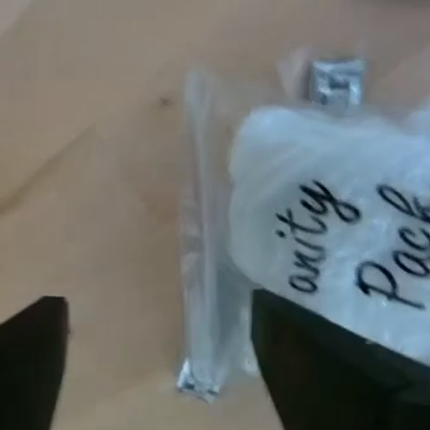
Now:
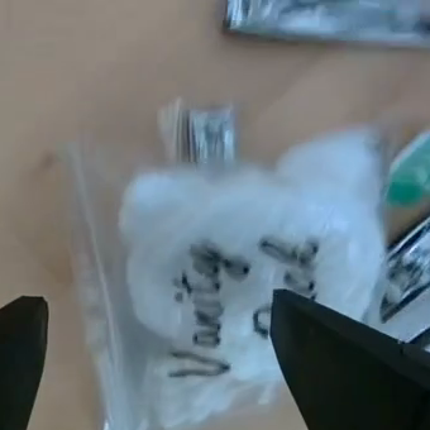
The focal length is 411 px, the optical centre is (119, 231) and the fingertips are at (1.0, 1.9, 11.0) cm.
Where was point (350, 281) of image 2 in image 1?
out of view
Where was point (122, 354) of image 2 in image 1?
[213, 292]
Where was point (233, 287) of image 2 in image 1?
[340, 229]
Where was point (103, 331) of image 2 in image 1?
[195, 267]
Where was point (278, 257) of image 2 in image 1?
[397, 203]
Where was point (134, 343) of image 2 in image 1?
[226, 283]
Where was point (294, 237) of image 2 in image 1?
[417, 184]
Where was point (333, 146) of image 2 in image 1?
out of view
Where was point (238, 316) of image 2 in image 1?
[341, 265]
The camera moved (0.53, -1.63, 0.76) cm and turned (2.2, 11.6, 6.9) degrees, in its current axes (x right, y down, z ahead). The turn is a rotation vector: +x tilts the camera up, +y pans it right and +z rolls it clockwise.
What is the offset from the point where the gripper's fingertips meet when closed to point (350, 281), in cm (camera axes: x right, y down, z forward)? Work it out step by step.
Match in image 1: out of view, so can't triangulate
Depth by eye ≈ 11.6 cm
Right of the camera = (x − centre x) × depth / focal length = (350 − 119) × 11.6 / 411 = 6.5 cm
Down from the camera = (y − centre y) × depth / focal length = (281 − 231) × 11.6 / 411 = 1.4 cm
From the fingertips = (right, down, depth) − fingertips = (6.5, 1.4, 11.6) − (1.0, 1.9, 11.0) = (5.5, -0.5, 0.6) cm
Between the fingers? no
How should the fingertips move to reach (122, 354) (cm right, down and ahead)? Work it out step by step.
Match in image 1: (213, 292)
Lens distortion: small
Without the rotation = (213, 292) rotated by (-2.2, -11.6, -6.9) degrees = (136, 300)
Parallax in y = 300 − 354 = -54 px
Pixels from centre = 300 − 231 = 69 px
Depth = (focal length × move down − pixels from centre × move ahead) / parallax = (411 × (-1.63) − 69 × 0.76) / (-54) = (-669.93 − 52.44) / (-54) = -722.37 / (-54) = 13.4 cm
Right of the camera = (x − centre x) × depth / focal length = (122 − 119) × 13.4 / 411 = 0.1 cm
Down from the camera = (y − centre y) × depth / focal length = (354 − 231) × 13.4 / 411 = 4.0 cm
From the fingertips = (right, down, depth) − fingertips = (0.1, 4.0, 13.4) − (1.0, 1.9, 11.0) = (-0.9, 2.1, 2.4) cm
Between the fingers? no
